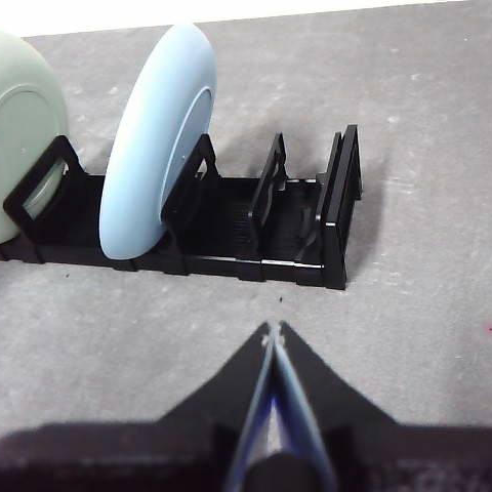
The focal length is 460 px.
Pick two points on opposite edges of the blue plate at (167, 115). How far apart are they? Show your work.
True size ~ 18.3 cm
Opposite edges: (109, 256), (202, 33)
Size in pixels = sqrt((202 - 109)**2 + (256 - 33)**2) = 242 px
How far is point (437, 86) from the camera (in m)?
0.53
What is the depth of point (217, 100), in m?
0.61
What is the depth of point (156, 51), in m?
0.30
